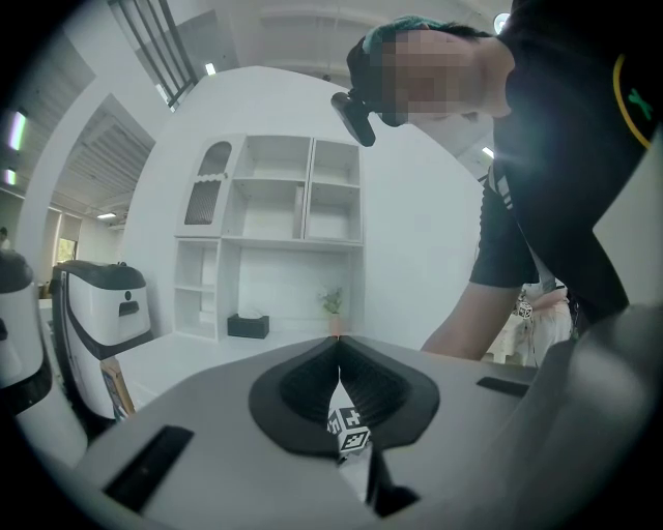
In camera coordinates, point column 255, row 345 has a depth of 0.647 meters.
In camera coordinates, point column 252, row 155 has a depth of 0.840 meters.
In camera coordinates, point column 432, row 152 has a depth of 1.211 meters.
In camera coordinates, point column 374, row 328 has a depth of 0.930 meters.
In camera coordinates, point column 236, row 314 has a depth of 0.778 meters.
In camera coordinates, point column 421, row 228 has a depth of 1.073 meters.
